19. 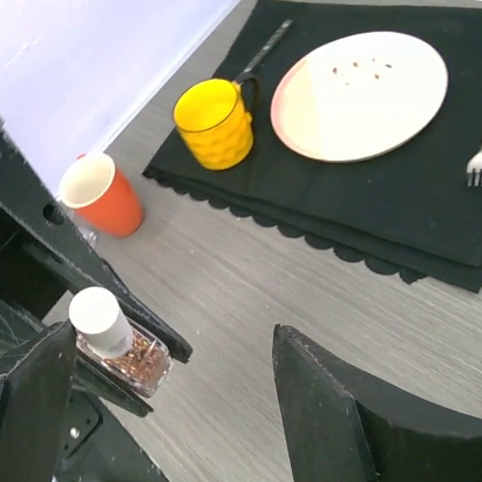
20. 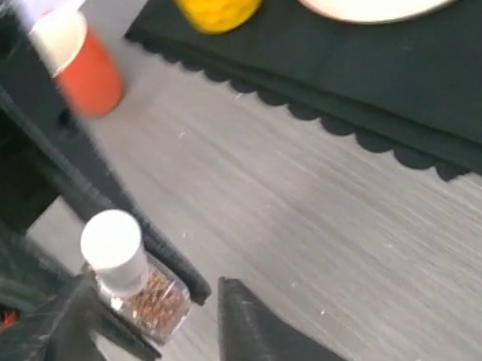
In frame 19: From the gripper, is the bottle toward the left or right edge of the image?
Left.
